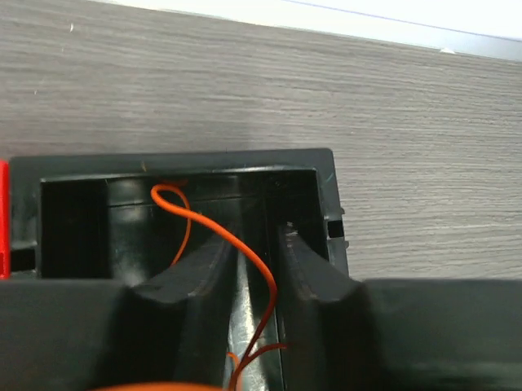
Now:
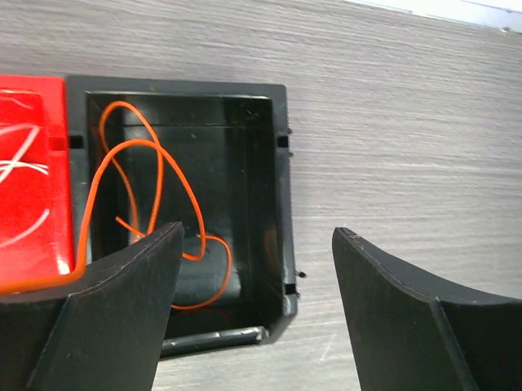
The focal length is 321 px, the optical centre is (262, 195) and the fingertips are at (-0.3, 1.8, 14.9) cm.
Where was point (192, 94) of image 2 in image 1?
[202, 170]
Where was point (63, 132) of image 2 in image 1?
[2, 244]
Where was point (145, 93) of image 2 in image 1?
[134, 174]
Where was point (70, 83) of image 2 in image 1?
[17, 168]
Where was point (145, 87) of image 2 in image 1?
[134, 166]
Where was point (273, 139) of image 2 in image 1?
[322, 224]
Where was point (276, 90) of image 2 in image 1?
[322, 157]
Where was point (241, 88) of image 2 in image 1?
[271, 156]
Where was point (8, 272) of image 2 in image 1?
out of view
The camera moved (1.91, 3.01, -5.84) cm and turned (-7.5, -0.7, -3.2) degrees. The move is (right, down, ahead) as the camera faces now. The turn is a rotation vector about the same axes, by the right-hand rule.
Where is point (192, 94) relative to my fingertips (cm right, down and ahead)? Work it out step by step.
In image 1: (202, 170)
Lens distortion: small
Corrected for the turn = (202, 170) rotated by (7.5, 0.7, 3.2) degrees = (208, 124)
Parallax in y = 124 − 94 = 30 px
Pixels from centre = 124 − 195 = -71 px
Depth = (focal length × move down − pixels from centre × move ahead) / parallax = (321 × 3.01 − (-71) × (-5.84)) / 30 = (966.21 − 414.64) / 30 = 551.57 / 30 = 18.4 cm
Right of the camera = (x − centre x) × depth / focal length = (192 − 262) × 18.4 / 321 = -4.0 cm
Down from the camera = (y − centre y) × depth / focal length = (94 − 195) × 18.4 / 321 = -5.8 cm
From the fingertips = (right, down, depth) − fingertips = (-4.0, -5.8, 18.4) − (-0.3, 1.8, 14.9) = (-3.7, -7.6, 3.5) cm
Between the fingers? no
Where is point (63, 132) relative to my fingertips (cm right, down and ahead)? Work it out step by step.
In image 1: (2, 244)
Lens distortion: small
Corrected for the turn = (2, 244) rotated by (7.5, 0.7, 3.2) degrees = (9, 187)
Parallax in y = 187 − 132 = 55 px
Pixels from centre = 187 − 195 = -8 px
Depth = (focal length × move down − pixels from centre × move ahead) / parallax = (321 × 3.01 − (-8) × (-5.84)) / 55 = (966.21 − 46.72) / 55 = 919.49 / 55 = 16.7 cm
Right of the camera = (x − centre x) × depth / focal length = (63 − 262) × 16.7 / 321 = -10.4 cm
Down from the camera = (y − centre y) × depth / focal length = (132 − 195) × 16.7 / 321 = -3.3 cm
From the fingertips = (right, down, depth) − fingertips = (-10.4, -3.3, 16.7) − (-0.3, 1.8, 14.9) = (-10.1, -5.1, 1.8) cm
Between the fingers? no
